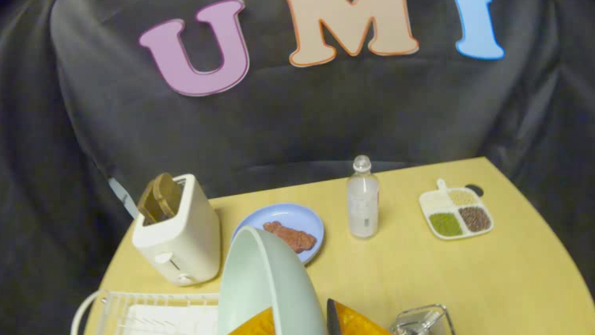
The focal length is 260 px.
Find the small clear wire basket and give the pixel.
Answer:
(426,329)

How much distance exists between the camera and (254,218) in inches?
23.45

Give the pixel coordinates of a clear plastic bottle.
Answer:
(363, 198)

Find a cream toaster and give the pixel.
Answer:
(179,230)

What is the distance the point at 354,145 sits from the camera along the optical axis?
30.81 inches

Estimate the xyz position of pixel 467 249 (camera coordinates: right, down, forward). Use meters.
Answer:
(0.338, 0.176, 0.409)

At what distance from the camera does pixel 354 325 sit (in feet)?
0.316

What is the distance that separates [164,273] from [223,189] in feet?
1.611

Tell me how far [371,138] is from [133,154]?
800 millimetres

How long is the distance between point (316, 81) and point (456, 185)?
487 mm

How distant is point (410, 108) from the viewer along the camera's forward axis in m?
0.687

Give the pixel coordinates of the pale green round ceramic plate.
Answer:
(275, 305)

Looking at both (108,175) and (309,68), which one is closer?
(309,68)

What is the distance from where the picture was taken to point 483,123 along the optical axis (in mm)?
634

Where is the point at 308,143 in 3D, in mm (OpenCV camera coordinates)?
(34, -84, 787)

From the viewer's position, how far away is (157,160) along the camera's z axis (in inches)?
31.87

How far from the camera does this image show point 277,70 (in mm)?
650

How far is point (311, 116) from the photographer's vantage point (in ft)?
2.396

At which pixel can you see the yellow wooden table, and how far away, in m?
[513,281], 0.311 m

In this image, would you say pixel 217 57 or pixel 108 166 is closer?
pixel 217 57

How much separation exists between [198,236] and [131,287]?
275 millimetres

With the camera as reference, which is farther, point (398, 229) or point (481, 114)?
point (481, 114)
